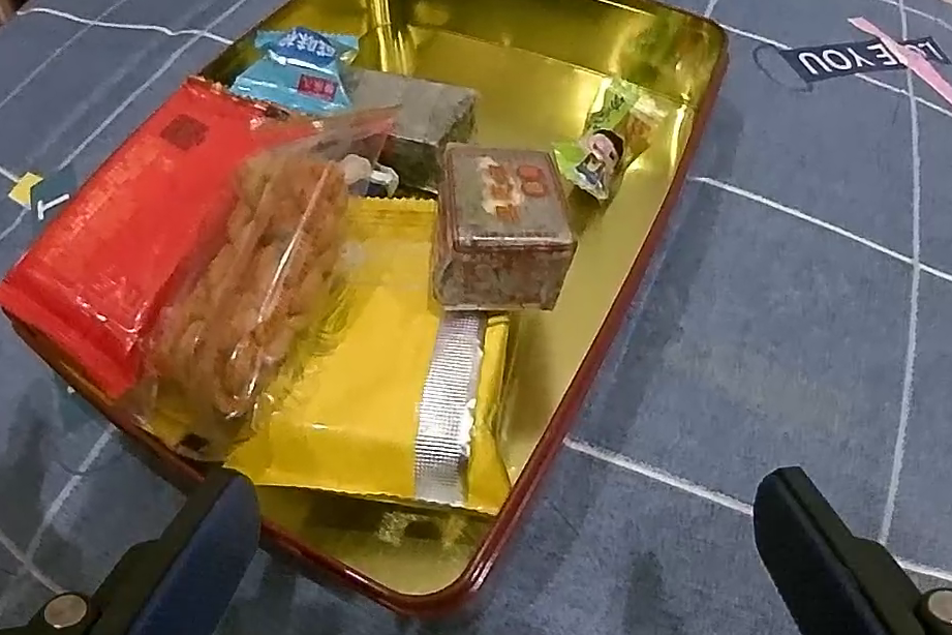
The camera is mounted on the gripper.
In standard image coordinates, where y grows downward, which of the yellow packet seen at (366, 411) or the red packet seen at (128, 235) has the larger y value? the yellow packet
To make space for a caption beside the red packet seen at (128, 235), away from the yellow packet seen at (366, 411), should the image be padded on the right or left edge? left
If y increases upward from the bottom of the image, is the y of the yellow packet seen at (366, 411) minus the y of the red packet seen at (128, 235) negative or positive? negative
